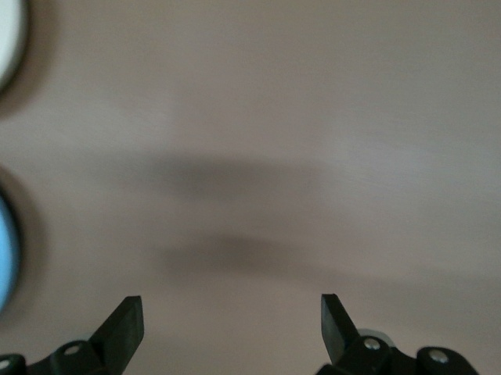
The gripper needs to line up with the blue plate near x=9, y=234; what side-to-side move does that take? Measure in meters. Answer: 0.230m left.
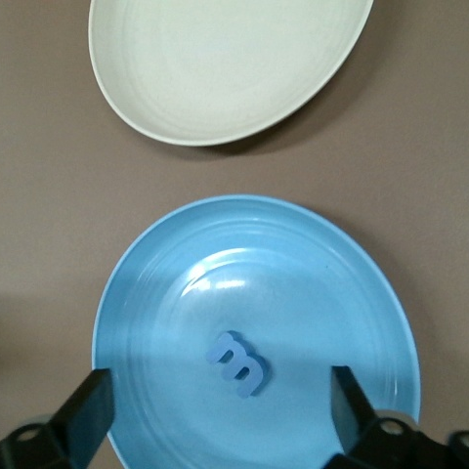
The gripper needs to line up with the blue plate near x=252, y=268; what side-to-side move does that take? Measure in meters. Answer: 0.015m right.
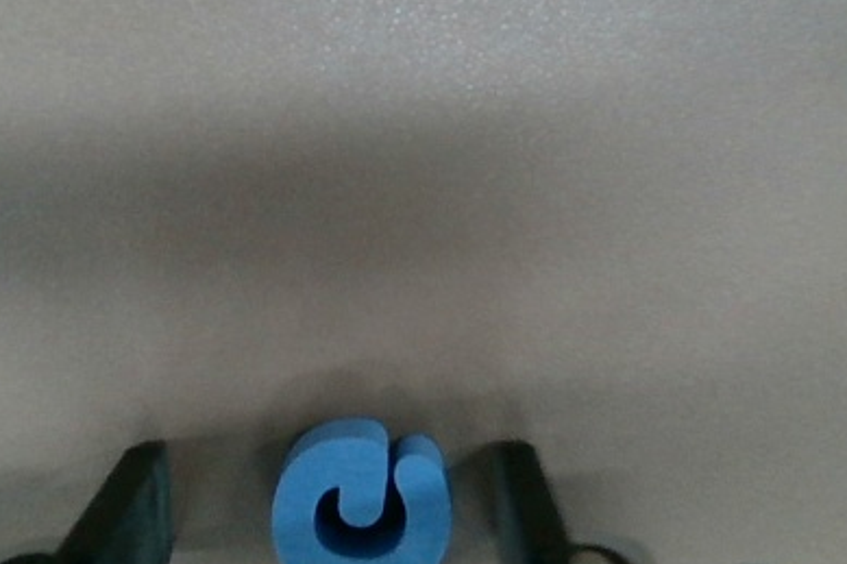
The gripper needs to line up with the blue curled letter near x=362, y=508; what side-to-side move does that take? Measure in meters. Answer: 0.006m right.
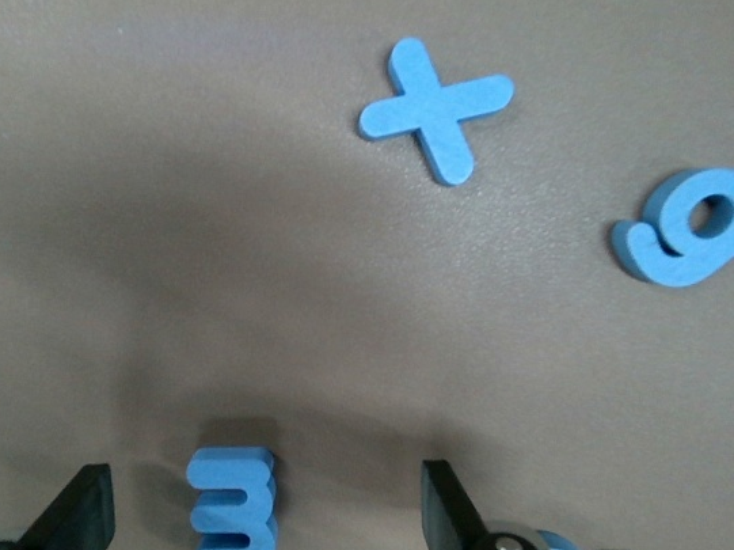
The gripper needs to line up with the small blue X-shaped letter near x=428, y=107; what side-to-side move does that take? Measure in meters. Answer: 0.042m right.
